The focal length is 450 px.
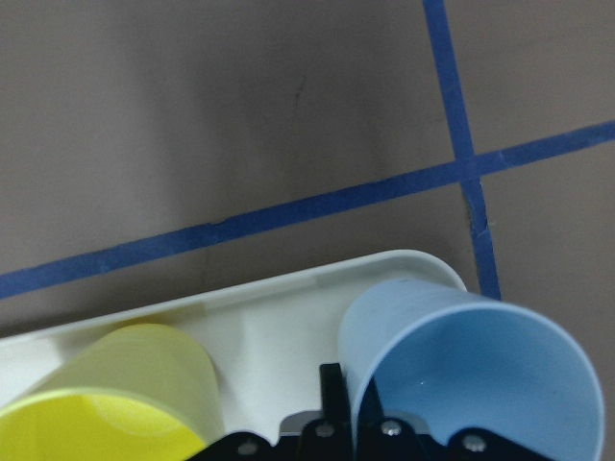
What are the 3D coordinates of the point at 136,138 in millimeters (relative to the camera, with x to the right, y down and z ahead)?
(-73, -40, 188)

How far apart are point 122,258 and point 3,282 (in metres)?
0.049

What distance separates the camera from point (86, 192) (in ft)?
0.616

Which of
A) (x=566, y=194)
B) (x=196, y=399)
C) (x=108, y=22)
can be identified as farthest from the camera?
(x=566, y=194)

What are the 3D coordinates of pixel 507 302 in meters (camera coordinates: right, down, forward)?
(0.099, 0.035, 0.223)

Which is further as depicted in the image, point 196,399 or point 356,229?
point 356,229

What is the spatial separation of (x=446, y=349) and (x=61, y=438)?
16.3 centimetres

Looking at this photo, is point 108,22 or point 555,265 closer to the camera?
point 108,22

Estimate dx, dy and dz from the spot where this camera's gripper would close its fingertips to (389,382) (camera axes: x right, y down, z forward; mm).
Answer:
(25, 13, 47)

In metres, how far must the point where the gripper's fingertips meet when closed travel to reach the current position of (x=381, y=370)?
0.053

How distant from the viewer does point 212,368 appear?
0.197 m

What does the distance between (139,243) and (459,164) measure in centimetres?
15.0

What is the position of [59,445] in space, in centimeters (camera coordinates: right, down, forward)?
(-9.5, 8.0, 16.8)

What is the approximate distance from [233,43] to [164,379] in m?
0.137

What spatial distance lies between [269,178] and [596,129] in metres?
0.163

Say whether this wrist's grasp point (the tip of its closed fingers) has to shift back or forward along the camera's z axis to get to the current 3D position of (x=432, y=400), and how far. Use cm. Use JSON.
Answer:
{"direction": "forward", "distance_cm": 3.4}

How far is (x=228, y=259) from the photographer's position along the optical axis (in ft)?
0.656

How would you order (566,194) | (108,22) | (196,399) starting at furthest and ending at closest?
(566,194) > (108,22) > (196,399)

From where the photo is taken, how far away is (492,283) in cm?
22.1

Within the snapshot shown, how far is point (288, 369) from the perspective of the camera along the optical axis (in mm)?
207

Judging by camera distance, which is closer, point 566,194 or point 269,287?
point 269,287

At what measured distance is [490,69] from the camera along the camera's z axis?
0.209 m

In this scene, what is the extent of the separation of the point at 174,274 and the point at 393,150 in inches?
4.48

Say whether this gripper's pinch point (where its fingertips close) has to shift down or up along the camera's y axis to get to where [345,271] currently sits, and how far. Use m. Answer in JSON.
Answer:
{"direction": "up", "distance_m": 0.039}

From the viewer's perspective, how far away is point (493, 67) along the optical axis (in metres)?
0.209

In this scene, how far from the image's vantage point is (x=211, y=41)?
0.189 metres

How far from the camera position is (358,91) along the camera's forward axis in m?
0.200
